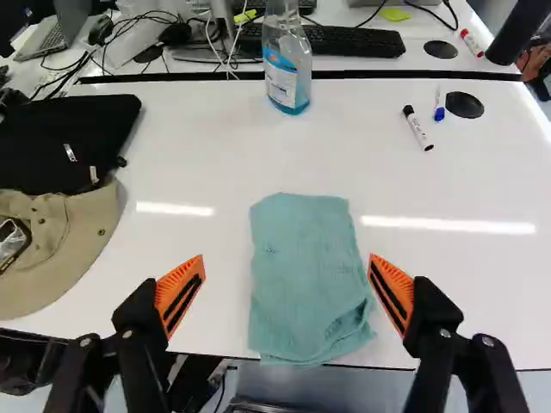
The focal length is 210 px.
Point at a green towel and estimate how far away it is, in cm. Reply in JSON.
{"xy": [306, 275], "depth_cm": 28.3}
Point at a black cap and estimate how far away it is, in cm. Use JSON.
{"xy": [409, 111], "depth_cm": 43.9}
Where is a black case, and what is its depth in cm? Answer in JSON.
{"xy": [70, 137], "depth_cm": 39.2}
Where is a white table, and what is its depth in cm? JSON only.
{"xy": [188, 154], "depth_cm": 42.6}
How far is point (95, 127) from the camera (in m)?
0.416
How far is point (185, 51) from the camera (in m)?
0.567
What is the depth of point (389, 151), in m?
0.409
